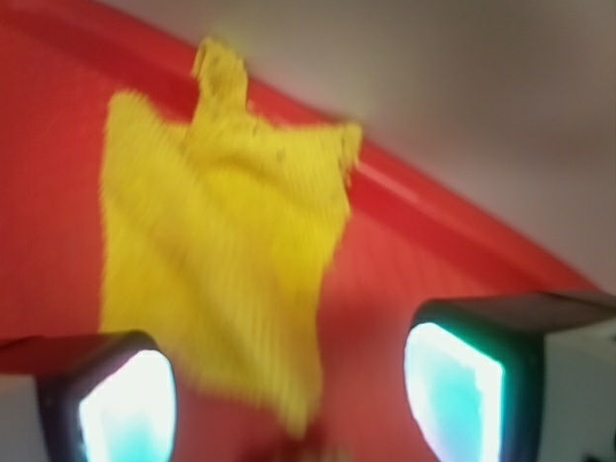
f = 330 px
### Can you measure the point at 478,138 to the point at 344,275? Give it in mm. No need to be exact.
61 mm

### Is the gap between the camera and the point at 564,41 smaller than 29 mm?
no

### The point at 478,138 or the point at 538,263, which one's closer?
the point at 478,138

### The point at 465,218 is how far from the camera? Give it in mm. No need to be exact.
118 mm

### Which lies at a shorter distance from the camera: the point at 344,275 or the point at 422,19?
the point at 422,19

